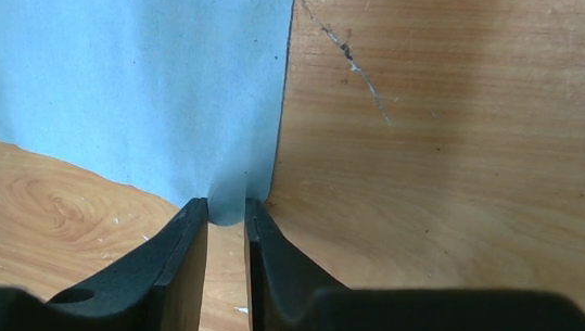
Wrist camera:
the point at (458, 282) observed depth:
13.9 centimetres
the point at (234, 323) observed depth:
18.1 centimetres
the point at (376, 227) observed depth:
14.0 centimetres
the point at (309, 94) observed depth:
12.7 centimetres
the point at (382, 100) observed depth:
12.2 centimetres
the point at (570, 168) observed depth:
11.5 centimetres
